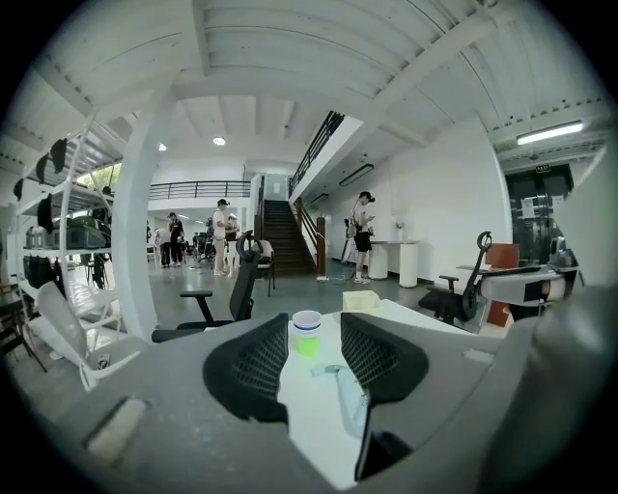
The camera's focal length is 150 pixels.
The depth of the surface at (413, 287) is 210 centimetres.
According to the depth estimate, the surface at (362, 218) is 237 centimetres from the camera.
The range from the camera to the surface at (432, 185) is 193 centimetres.
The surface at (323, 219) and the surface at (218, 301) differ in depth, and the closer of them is the surface at (218, 301).
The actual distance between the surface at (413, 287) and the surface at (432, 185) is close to 174 centimetres.
